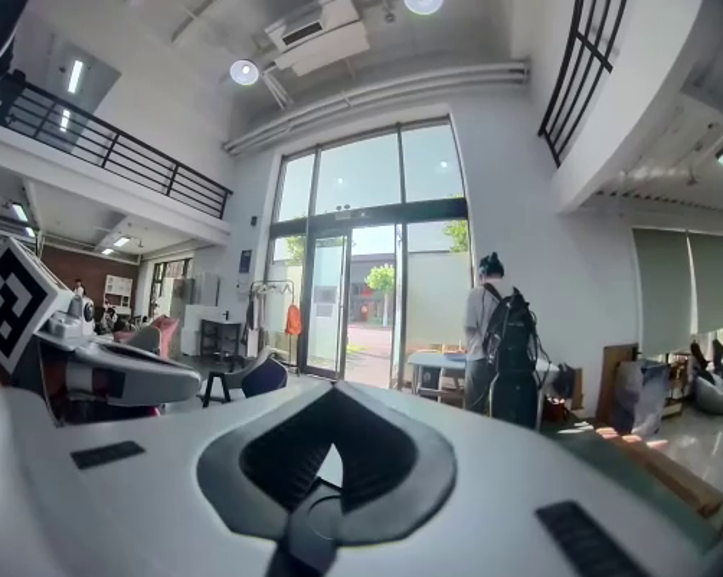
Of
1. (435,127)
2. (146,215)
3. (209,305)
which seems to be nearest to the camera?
(146,215)

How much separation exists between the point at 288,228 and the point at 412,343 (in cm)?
289.7

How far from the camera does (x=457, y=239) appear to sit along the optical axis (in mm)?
2927

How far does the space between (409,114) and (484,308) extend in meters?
3.597

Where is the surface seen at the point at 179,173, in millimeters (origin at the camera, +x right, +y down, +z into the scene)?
(-3294, -2094, 2848)

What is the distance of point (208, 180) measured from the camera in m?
3.432

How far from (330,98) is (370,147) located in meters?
1.150

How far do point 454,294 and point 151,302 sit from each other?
7.466m

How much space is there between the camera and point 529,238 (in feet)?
7.701

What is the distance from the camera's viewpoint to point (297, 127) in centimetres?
354.3

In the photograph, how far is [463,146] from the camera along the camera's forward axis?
2.725 meters

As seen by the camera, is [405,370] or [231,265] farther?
[231,265]

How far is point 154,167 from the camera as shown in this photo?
8.112ft

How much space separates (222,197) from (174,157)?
130.6 cm

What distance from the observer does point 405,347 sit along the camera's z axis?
3014 mm

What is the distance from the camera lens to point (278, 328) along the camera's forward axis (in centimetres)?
353.5

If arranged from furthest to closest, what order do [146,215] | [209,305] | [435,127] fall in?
[209,305], [435,127], [146,215]

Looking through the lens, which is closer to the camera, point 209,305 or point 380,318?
point 380,318

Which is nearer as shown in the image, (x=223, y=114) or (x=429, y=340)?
(x=429, y=340)

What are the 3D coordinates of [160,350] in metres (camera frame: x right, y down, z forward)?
(-2.052, 0.684, 1.676)

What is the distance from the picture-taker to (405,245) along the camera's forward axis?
3159 mm

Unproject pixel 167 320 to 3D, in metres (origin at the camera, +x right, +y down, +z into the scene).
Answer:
(-2.291, 0.417, 2.008)

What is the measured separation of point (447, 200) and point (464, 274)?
1.087 metres
